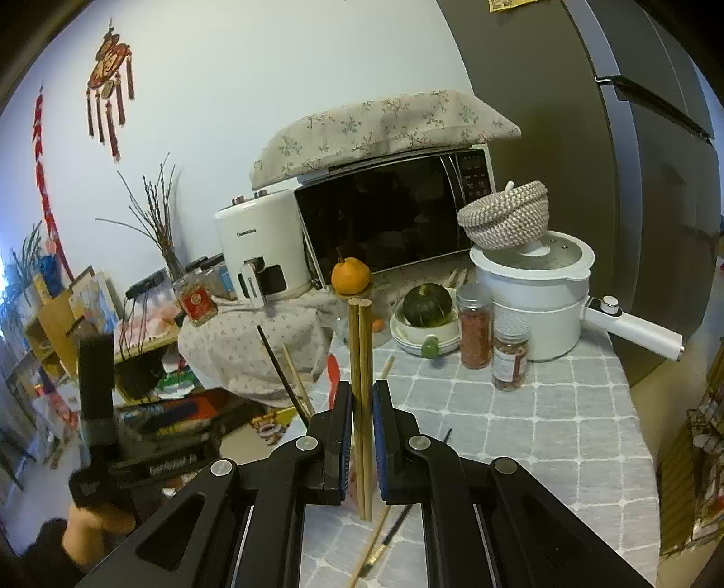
Input: Camera distance of the bowl @ <430, 334>?
A. 22.2 cm
B. 33.0 cm
C. 49.1 cm
D. 14.9 cm
Output: C
Input: The white air fryer @ <258, 244> is how far from the camera?
A. 132.5 cm
B. 64.9 cm
Output: B
Input: When you look at this picture and think about how far things are from the camera, which would you say is nearer, the microwave @ <389, 217> or the white pot @ <539, 289>?
A. the microwave
B. the white pot
Output: B
Input: What's the range from the camera to the woven basket @ <507, 217>?
A. 37.2 cm
B. 22.9 cm
C. 14.1 cm
Output: A
Input: Report the point-to-point distance between the white air fryer @ <258, 244> and the white pot @ <539, 289>.
A. 130.5 cm
B. 61.8 cm
C. 89.8 cm
Output: B
Input: Which is nearer to us in this shot, the surface at <250, 377> or the surface at <349, 371>?
A. the surface at <349, 371>
B. the surface at <250, 377>
Output: A
